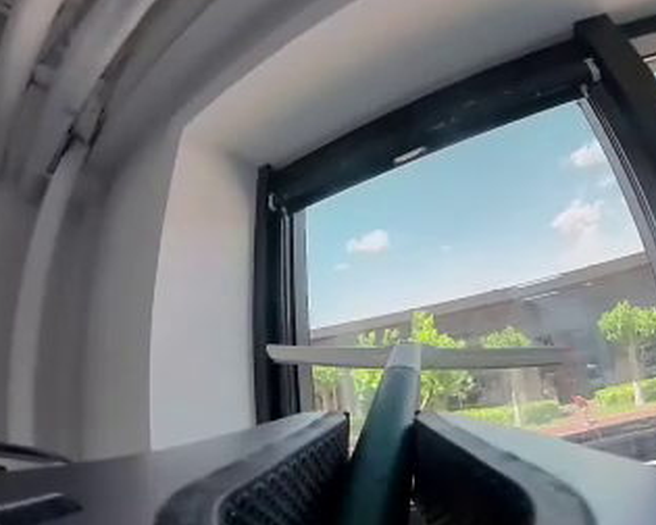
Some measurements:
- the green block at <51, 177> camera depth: green block not visible
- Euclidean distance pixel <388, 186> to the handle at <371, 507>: 75.5 cm
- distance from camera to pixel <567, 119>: 52.0 cm
